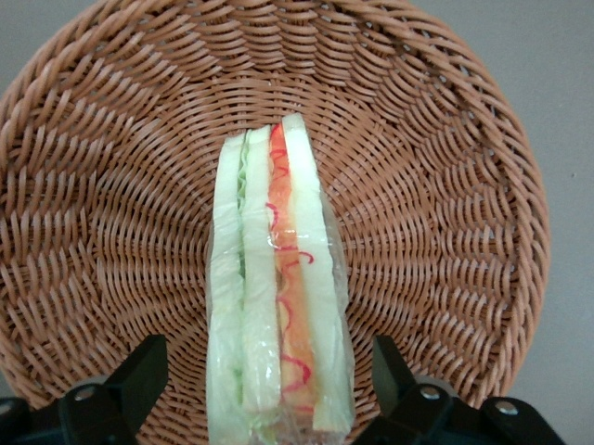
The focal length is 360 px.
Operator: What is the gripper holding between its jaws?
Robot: The gripper isn't holding anything, as its two black jaws are open and apart.
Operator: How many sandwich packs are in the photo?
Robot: One
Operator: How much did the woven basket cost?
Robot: The photo can't show what the basket cost, so I can't tell.
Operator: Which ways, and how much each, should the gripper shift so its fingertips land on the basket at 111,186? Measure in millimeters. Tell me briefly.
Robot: 102 millimeters to the left, 67 millimeters up and 68 millimeters forward.
